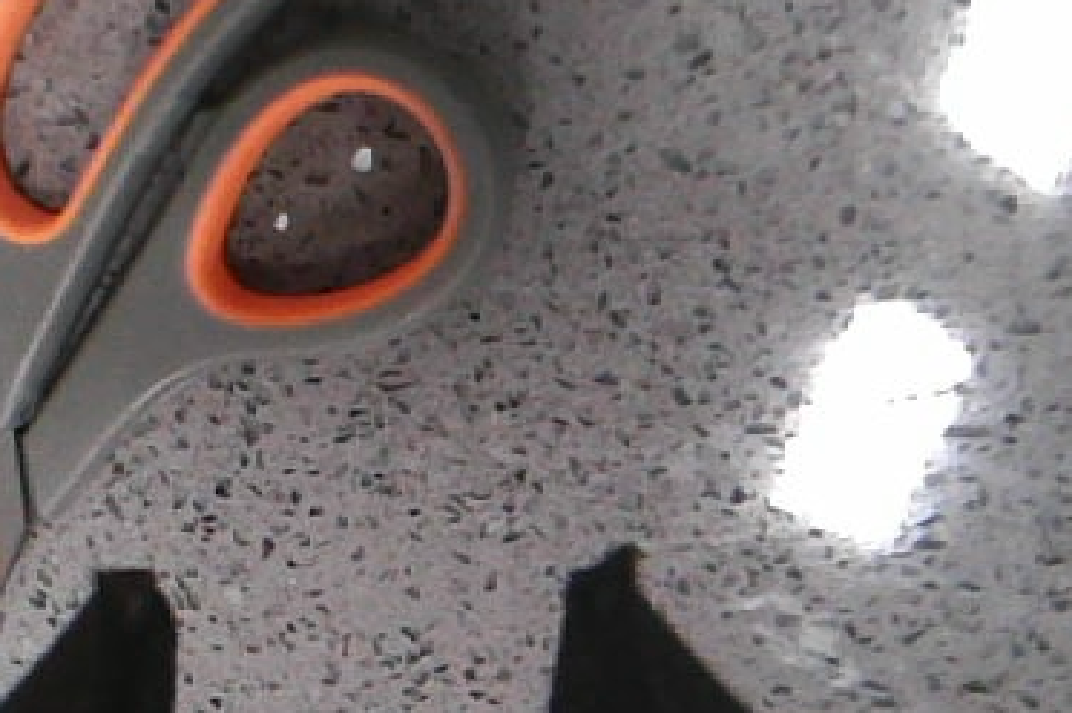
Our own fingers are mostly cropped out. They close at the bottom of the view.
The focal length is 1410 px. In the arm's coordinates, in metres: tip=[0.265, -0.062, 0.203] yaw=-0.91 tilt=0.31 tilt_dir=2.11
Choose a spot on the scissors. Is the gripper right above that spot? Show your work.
Scissors: pixel (113, 291)
Spot straight below the gripper: (544, 338)
Error right in the picture: about -0.061 m
Error up in the picture: about 0.001 m
Picture right, in the arm's axes = (cos(yaw), sin(yaw)) = (cos(-0.91), sin(-0.91)) = (0.614, -0.790)
Picture up, in the arm's axes = (-sin(yaw), cos(yaw)) = (0.790, 0.614)
Move = error right * picture right + error up * picture up = -0.061 * (0.614, -0.790) + 0.001 * (0.790, 0.614) = (-0.037, 0.049) m
Goal = tip + move = (0.265, -0.062) + (-0.037, 0.049) = (0.228, -0.013) m
Length of the move = sqrt((-0.037)^2 + 0.049^2) = 0.061 m
Lined up (within 0.02 m)? 0.061 >= 0.02, so no
